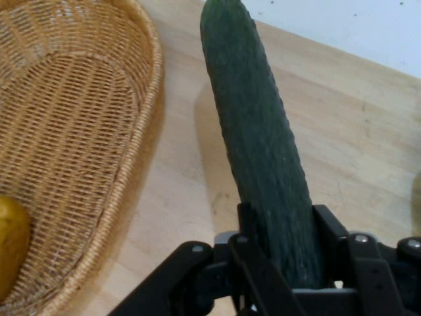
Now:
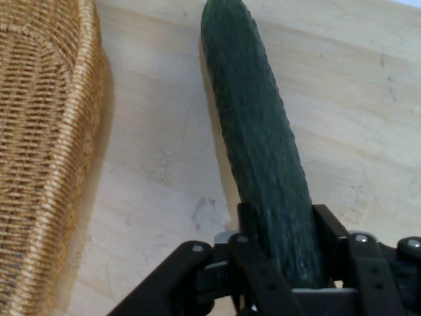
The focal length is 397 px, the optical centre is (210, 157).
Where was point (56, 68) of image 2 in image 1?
[126, 90]
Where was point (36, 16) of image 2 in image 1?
[115, 49]
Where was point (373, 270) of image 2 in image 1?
on the gripper
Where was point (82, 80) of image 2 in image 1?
[150, 102]
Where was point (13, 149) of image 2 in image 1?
[90, 144]
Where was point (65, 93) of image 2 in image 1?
[131, 108]
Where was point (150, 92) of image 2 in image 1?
[191, 113]
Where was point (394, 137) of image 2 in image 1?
[364, 164]
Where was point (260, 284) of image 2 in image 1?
on the gripper
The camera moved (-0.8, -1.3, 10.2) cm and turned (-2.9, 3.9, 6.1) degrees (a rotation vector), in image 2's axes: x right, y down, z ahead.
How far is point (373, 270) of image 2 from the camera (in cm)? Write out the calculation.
In image 1: it moves with the camera, so can't triangulate
Depth by eye ~ 11.1 cm
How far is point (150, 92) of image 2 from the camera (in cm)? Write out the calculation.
In image 1: (191, 113)
Lens distortion: small
Without the rotation = (191, 113) rotated by (2.9, -3.9, -6.1) degrees = (158, 96)
Parallax in x = 158 - 150 = 8 px, too small to triangulate
Depth by eye ~ 29.4 cm
